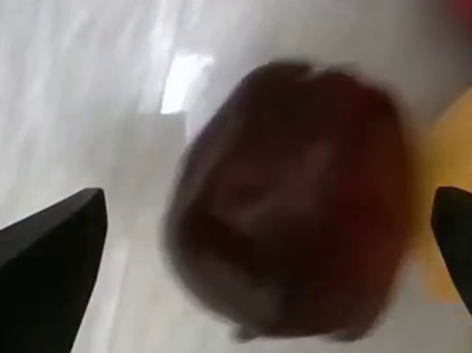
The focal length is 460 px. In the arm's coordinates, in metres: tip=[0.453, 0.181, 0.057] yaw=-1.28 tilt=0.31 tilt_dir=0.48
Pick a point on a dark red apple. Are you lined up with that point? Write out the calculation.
Dark red apple: at (290, 218)
Going straight down, the gripper lands at: (269, 212)
Gap right in the image ~ 0.005 m
Gap up in the image ~ 0.000 m
Image right, in the arm's axes = (cos(yaw), sin(yaw)) = (cos(-1.28), sin(-1.28)) = (0.287, -0.958)
Image up, in the arm's axes = (-sin(yaw), cos(yaw)) = (0.958, 0.287)
Move = gap right * image right + gap up * image up = 0.005 * (0.287, -0.958) + 0.000 * (0.958, 0.287) = (0.001, -0.005) m
New position = tip + move = (0.453, 0.181) + (0.001, -0.005) = (0.454, 0.176) m
Length of the move = sqrt(0.001**2 + (-0.005)**2) = 0.005 m
Lined up (within 0.02 m)? 0.005 < 0.02, so yes
